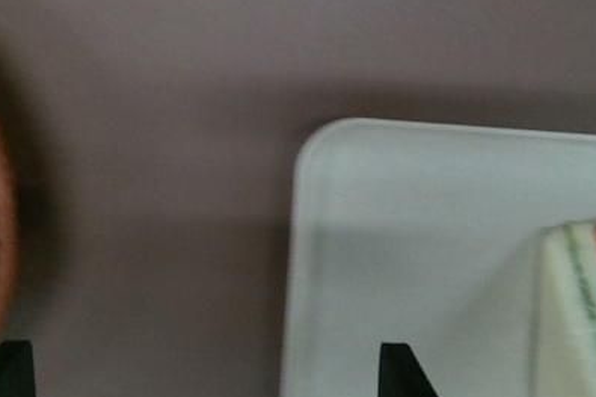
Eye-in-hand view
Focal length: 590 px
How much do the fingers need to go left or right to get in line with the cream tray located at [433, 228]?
Looks like 11.7 centimeters right.
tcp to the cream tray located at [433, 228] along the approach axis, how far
Estimated 17.5 centimeters.
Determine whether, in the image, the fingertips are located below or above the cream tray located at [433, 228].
In the image, the fingertips are below the cream tray located at [433, 228].
